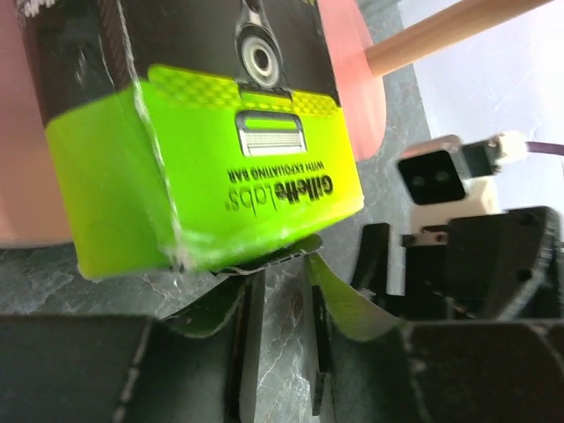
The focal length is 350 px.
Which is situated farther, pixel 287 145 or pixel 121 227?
pixel 287 145

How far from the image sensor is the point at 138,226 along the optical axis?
80 millimetres

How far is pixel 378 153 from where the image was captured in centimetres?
38.6

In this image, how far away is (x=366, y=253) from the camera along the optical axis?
9.69 inches

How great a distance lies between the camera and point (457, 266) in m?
0.213

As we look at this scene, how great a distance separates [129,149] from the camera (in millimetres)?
77

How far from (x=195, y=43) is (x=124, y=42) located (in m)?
0.020

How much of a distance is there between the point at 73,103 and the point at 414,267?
0.229m

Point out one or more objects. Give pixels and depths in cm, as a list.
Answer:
- lime-green-and-black box [220, 167]: 9.0 cm
- pale wooden post [441, 36]: 28.9 cm

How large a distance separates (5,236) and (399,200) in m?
0.385

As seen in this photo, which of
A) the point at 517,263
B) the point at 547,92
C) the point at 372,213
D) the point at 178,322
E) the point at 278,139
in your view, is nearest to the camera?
the point at 178,322

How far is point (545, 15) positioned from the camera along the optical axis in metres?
0.480

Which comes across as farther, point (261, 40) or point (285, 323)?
point (285, 323)

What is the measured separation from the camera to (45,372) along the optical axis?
0.102ft

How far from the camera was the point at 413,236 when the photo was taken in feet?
0.816

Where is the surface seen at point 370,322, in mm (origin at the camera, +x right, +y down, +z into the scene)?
(17, 23, 72)

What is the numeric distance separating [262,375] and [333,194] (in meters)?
0.125

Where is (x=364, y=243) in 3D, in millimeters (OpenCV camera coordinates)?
(57, 23, 253)
